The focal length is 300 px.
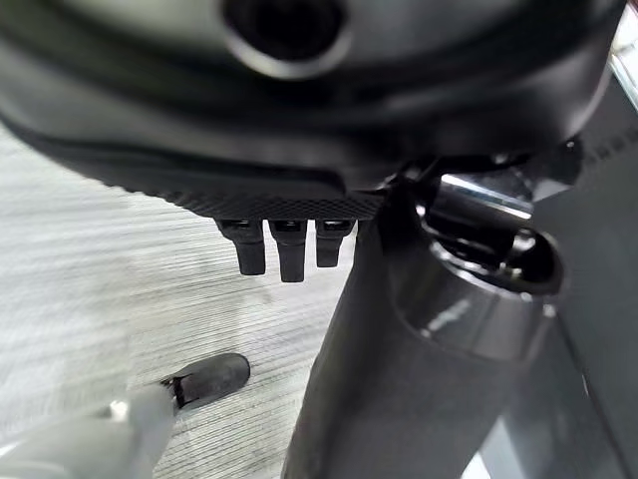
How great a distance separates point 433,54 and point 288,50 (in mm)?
20

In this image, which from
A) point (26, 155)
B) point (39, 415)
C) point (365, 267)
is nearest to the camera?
point (365, 267)

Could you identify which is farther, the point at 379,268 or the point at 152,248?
the point at 152,248

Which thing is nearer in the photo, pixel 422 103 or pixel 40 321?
pixel 422 103

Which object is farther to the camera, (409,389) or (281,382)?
(281,382)

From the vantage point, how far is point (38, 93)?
0.152 feet

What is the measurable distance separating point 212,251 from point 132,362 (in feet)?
0.746

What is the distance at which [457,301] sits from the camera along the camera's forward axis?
5.4 centimetres

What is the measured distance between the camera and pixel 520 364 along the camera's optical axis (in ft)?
0.189

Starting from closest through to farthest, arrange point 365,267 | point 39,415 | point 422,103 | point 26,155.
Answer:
point 422,103, point 365,267, point 39,415, point 26,155

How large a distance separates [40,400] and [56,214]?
30.5 centimetres

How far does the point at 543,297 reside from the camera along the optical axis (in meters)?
0.052

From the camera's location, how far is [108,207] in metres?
0.560

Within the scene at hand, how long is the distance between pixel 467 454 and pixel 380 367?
0.104 ft

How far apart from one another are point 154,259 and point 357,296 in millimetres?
593

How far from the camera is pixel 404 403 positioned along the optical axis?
6.4 cm

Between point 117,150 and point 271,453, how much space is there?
0.607 metres

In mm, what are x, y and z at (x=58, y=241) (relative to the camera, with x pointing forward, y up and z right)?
(518, 20, -475)

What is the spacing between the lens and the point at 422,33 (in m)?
0.039

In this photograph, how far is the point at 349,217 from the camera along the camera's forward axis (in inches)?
3.35

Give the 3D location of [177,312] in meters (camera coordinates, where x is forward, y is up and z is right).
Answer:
(0.546, -0.107, -0.282)

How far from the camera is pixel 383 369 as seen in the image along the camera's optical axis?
0.064 metres

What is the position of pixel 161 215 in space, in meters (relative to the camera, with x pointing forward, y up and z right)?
(0.586, 0.075, -0.334)
